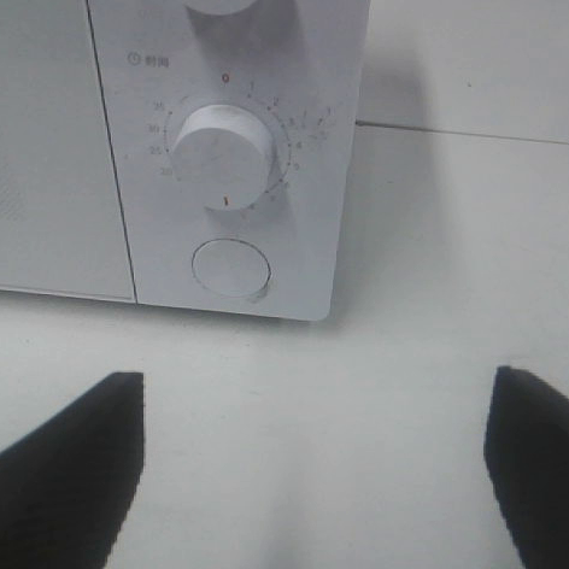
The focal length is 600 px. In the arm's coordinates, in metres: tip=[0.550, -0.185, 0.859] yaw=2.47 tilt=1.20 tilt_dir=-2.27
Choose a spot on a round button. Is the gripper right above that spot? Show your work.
Round button: pixel (232, 265)
Where the gripper would land: below the picture
Offset right in the picture ≈ -0.028 m
Offset up in the picture ≈ 0.130 m
Picture right, in the arm's axes = (cos(yaw), sin(yaw)) = (cos(2.47), sin(2.47)) = (-0.783, 0.622)
Picture up, in the arm's axes = (-sin(yaw), cos(yaw)) = (-0.622, -0.783)
Move = offset right · picture right + offset up · picture up = -0.028 · (-0.783, 0.622) + 0.130 · (-0.622, -0.783) = (-0.059, -0.119) m
Target = tip + move = (0.550, -0.185) + (-0.059, -0.119) = (0.491, -0.304) m
Distance to move = √((-0.059)² + (-0.119)²) = 0.133 m
Lined up (within 0.02 m)? 0.133 ≥ 0.02, so no
